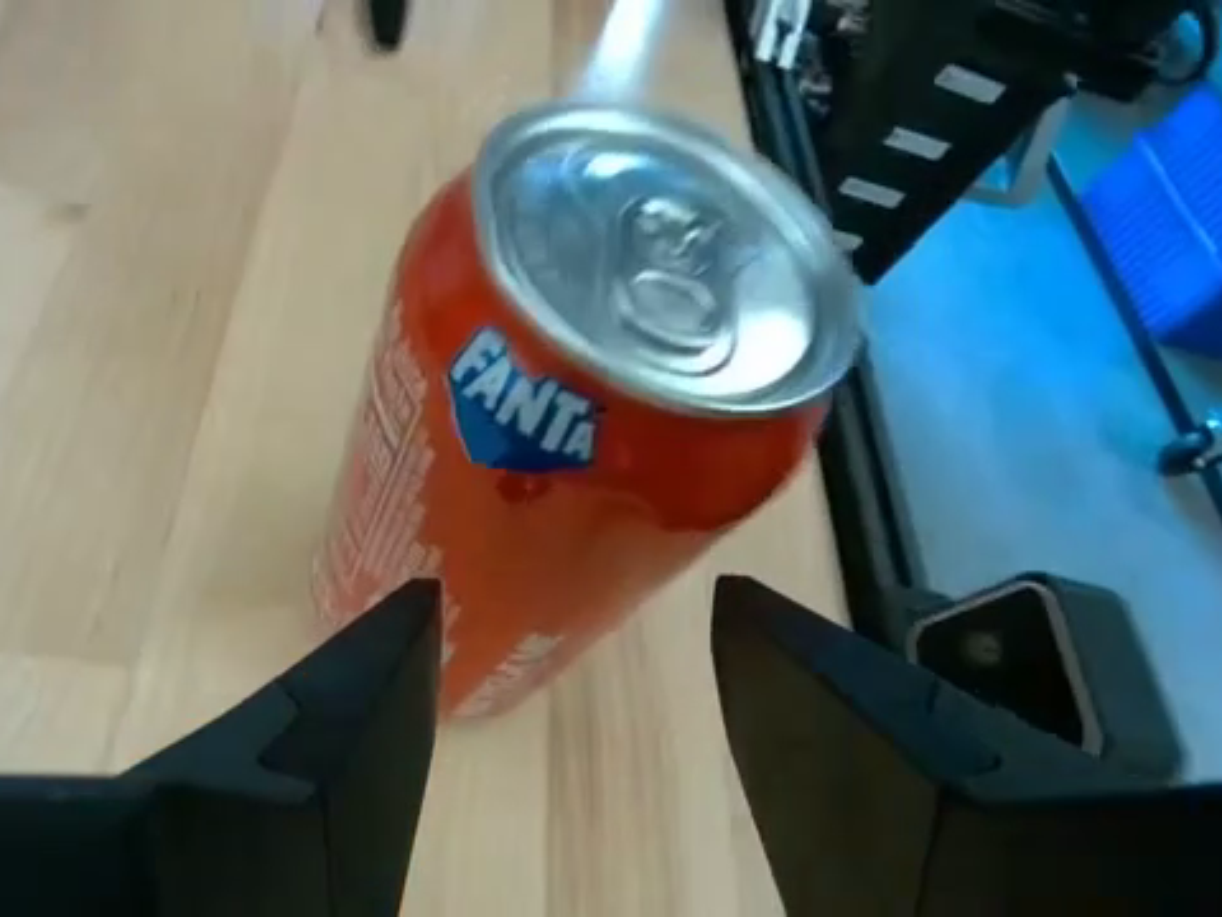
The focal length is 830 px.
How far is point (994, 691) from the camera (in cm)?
19.7
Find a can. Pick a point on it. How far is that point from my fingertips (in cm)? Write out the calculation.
Where the fingertips would meet: pixel (570, 611), depth ≈ 11.0 cm
Can: pixel (619, 345), depth ≈ 9.5 cm
Forward = object depth - fingertip depth = 9.5 - 11.0 = -1.5 cm
Right of the fingertips ≈ 0.4 cm
Down from the fingertips ≈ -3.3 cm
Total distance = sqrt(forward^2 + right^2 + down^2) = sqrt((-1.5)^2 + 0.4^2 + (-3.3)^2) = 3.6 cm
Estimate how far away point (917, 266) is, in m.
1.833
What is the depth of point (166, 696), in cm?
17.6
